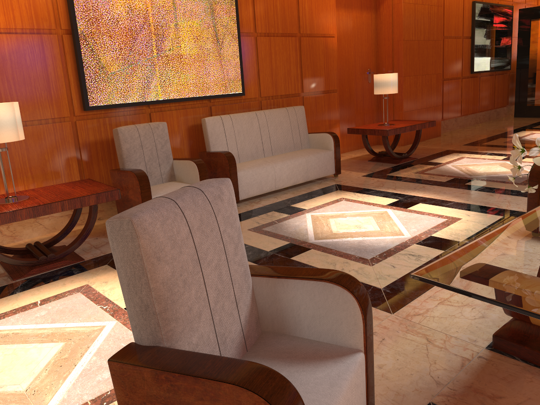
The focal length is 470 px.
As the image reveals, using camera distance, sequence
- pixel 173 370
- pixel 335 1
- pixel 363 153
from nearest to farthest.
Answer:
pixel 173 370 → pixel 335 1 → pixel 363 153

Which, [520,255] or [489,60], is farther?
[489,60]

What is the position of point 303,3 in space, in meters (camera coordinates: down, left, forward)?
(-2.46, -0.46, 6.38)

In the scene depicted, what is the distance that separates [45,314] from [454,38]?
29.5ft

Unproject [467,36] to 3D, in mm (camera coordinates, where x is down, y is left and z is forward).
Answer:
(-3046, -4073, 9638)

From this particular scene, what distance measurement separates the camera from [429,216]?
4224mm

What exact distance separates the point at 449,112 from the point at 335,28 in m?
3.80

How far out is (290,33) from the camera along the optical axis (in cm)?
631

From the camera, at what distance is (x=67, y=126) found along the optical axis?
4464mm

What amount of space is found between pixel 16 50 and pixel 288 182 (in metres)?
3.02

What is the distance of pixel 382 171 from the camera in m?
6.28

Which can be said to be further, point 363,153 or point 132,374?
point 363,153

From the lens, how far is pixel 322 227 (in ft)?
13.6

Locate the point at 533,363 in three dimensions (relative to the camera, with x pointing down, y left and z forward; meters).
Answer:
(0.79, -1.17, 2.07)

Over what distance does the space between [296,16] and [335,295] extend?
5.38 meters

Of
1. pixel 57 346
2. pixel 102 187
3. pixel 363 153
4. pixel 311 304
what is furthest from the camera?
pixel 363 153

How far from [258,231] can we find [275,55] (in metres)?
2.91

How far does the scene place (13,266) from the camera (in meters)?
3.67

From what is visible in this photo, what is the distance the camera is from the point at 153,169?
4568 mm

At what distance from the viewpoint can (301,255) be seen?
3.51 m

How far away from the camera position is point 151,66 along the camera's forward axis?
193 inches

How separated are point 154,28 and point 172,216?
3994 mm

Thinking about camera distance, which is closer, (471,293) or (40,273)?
(471,293)
